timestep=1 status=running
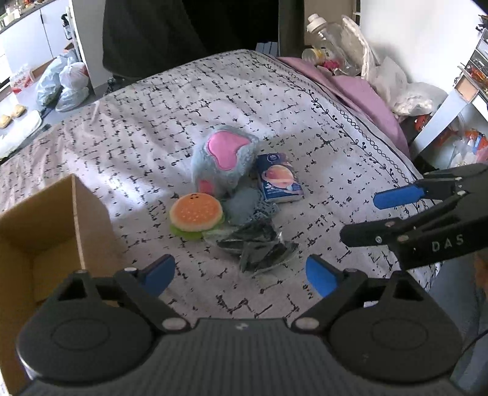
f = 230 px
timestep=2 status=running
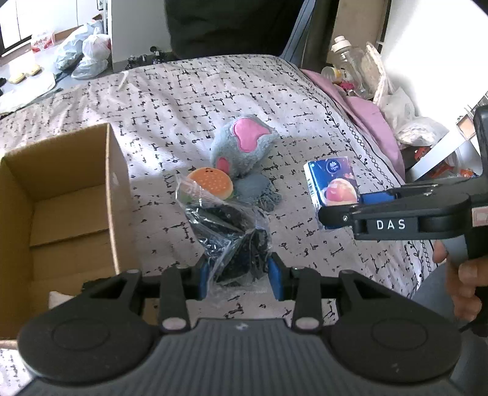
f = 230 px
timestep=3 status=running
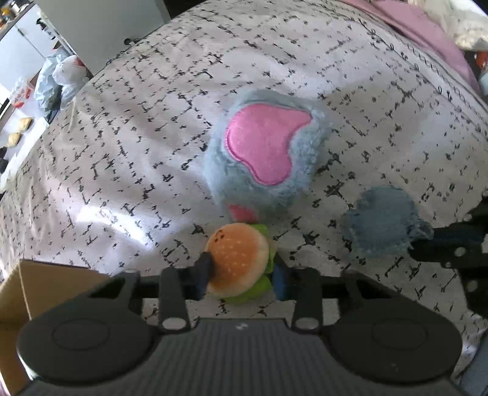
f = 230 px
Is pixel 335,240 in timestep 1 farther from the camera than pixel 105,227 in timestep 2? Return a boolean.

True

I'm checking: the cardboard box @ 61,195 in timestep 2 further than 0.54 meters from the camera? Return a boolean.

False

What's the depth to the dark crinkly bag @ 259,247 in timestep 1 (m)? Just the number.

0.220

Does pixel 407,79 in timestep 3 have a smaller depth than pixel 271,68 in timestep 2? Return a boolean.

True

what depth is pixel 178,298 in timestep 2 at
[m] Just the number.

0.073

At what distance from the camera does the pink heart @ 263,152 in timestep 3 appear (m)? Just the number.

0.125

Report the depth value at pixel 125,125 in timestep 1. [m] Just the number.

0.354

